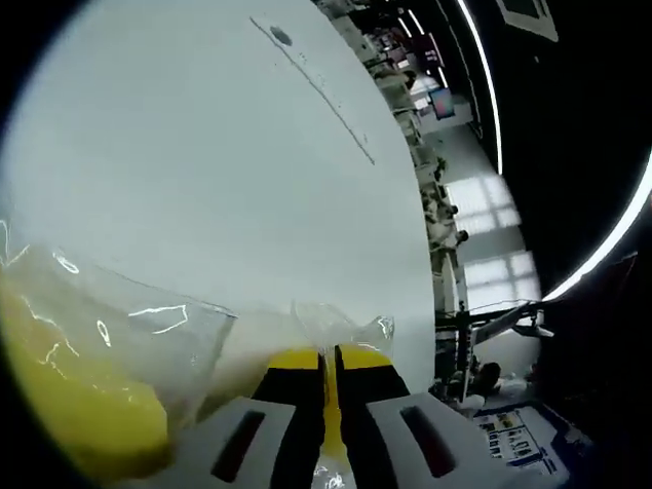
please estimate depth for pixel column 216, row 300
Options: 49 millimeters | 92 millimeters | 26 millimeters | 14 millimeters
92 millimeters

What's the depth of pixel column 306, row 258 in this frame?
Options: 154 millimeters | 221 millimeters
154 millimeters

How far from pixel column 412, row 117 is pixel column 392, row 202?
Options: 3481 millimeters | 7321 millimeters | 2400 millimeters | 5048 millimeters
3481 millimeters

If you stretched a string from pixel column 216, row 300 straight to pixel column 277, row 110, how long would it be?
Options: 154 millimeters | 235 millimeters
154 millimeters

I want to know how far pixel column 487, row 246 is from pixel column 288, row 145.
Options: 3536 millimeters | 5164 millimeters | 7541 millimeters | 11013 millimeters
5164 millimeters

